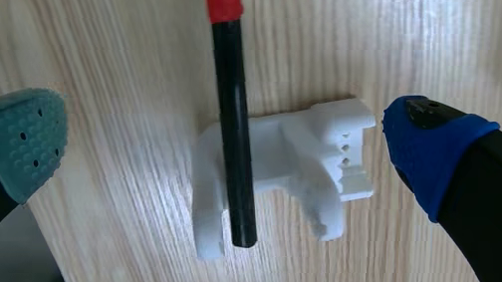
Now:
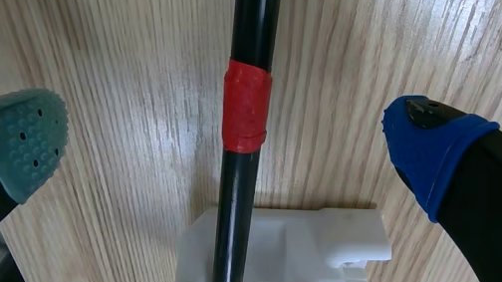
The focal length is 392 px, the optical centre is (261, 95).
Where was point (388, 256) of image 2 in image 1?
[374, 123]
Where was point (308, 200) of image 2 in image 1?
[296, 101]
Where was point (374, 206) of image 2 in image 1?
[353, 97]
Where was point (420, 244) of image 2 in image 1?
hidden
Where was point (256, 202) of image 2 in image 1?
[251, 111]
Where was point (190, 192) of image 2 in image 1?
[193, 113]
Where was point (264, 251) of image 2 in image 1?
[267, 150]
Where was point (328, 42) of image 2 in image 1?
out of view
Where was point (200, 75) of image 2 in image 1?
out of view
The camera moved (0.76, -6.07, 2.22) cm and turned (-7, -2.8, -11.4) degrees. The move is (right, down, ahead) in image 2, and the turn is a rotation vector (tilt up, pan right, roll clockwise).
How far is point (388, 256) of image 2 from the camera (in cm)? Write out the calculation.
In image 1: (374, 123)
Lens distortion: small
Without the rotation = (374, 123) rotated by (7, 2.8, 11.4) degrees = (391, 99)
Disparity in y = 99 - 256 = -157 px
Pixels from centre = 99 - 95 = 4 px
Depth = (focal length * move down - pixels from centre * move ahead) / disparity = (392 * (-6.07) - 4 * 2.22) / (-157) = (-2379.44 - 8.88) / (-157) = -2388.32 / (-157) = 15.2 cm
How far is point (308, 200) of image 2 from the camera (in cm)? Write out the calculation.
In image 1: (296, 101)
Lens distortion: small
Without the rotation = (296, 101) rotated by (7, 2.8, 11.4) degrees = (318, 62)
Disparity in y = 62 - 200 = -138 px
Pixels from centre = 62 - 95 = -33 px
Depth = (focal length * move down - pixels from centre * move ahead) / disparity = (392 * (-6.07) - (-33) * 2.22) / (-138) = (-2379.44 - (-73.26)) / (-138) = -2306.18 / (-138) = 16.7 cm
